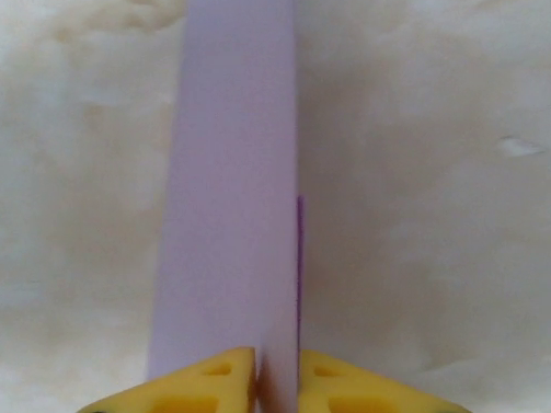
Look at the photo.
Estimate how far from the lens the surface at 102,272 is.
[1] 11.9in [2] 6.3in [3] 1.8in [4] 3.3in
2
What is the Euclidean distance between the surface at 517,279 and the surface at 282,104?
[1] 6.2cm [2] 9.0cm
2
